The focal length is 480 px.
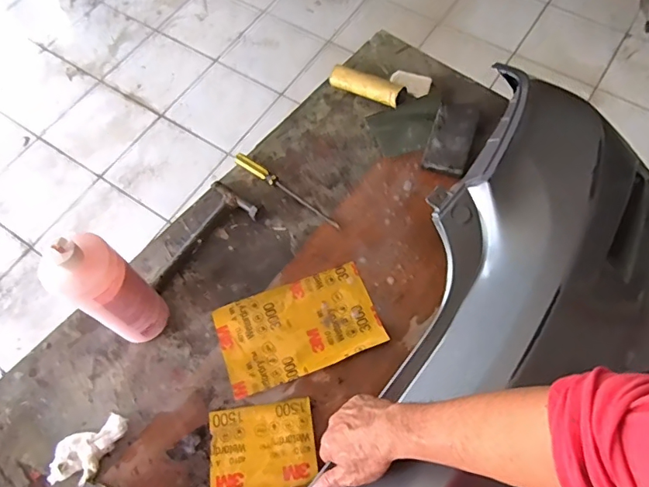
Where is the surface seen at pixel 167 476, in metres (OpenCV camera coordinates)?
(-0.205, 0.306, 0.620)

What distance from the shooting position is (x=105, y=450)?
2.067 feet

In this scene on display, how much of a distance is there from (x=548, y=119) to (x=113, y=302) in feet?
2.216

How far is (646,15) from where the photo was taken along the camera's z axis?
5.275ft

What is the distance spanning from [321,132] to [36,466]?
668 millimetres

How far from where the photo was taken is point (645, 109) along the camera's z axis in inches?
61.99

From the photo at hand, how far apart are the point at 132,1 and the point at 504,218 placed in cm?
178.4

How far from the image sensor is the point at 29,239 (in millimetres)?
1414

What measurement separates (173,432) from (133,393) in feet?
0.279

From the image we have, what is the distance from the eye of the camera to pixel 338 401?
25.89 inches

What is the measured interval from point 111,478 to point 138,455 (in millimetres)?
41

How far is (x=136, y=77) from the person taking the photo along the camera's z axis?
168.7 cm

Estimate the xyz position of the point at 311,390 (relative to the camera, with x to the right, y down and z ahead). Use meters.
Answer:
(-0.018, 0.204, 0.661)

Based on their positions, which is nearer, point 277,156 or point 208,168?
point 277,156

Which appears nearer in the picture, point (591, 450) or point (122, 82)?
point (591, 450)

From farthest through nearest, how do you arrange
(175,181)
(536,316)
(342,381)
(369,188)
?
(175,181) → (369,188) → (342,381) → (536,316)

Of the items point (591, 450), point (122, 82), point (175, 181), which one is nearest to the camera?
point (591, 450)

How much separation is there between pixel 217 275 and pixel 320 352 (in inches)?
8.13

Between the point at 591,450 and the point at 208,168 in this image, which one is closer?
the point at 591,450

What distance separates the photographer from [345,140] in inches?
33.25

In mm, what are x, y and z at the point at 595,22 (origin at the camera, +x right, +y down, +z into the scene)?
(969, -792, 1723)

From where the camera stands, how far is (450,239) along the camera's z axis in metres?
0.678

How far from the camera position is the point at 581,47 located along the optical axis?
5.395ft
